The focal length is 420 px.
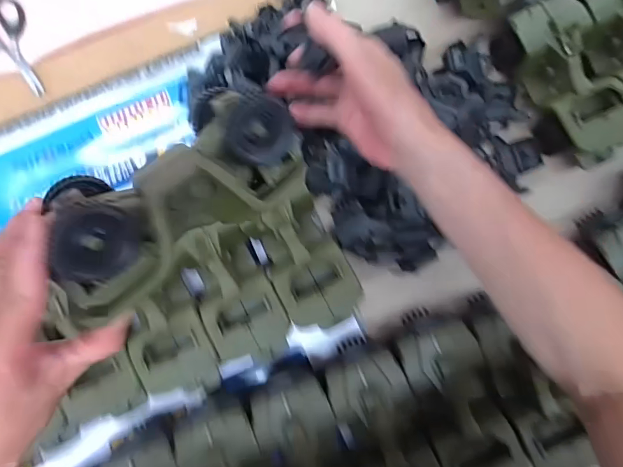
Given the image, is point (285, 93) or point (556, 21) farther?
point (556, 21)

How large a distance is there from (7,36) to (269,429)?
21.21 inches

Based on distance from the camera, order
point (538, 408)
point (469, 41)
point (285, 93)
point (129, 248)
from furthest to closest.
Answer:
point (469, 41)
point (538, 408)
point (285, 93)
point (129, 248)

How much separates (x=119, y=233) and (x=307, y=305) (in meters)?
0.229

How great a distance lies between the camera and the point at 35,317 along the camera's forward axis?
22.0 cm

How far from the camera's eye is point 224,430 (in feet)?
1.337

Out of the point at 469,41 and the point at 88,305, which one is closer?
the point at 88,305

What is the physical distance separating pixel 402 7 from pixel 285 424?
20.98 inches

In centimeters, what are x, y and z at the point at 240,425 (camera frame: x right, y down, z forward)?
(-6.8, 18.6, 40.8)

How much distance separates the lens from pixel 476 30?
48.2cm

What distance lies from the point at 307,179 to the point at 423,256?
0.522ft

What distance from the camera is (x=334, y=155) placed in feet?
1.460

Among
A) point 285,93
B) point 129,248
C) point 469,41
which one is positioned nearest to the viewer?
point 129,248

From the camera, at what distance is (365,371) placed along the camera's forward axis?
0.414 meters

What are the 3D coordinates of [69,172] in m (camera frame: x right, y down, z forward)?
(-0.281, -0.072, 0.494)

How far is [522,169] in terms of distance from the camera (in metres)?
0.477

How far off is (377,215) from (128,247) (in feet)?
0.944

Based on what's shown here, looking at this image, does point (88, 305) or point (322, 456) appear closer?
point (88, 305)

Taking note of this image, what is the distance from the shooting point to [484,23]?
0.480 metres

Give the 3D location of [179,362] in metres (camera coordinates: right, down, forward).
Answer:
(-0.132, 0.130, 0.424)

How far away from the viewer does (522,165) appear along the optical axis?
0.478m

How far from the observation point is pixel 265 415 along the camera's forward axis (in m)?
0.414

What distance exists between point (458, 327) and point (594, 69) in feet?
1.117
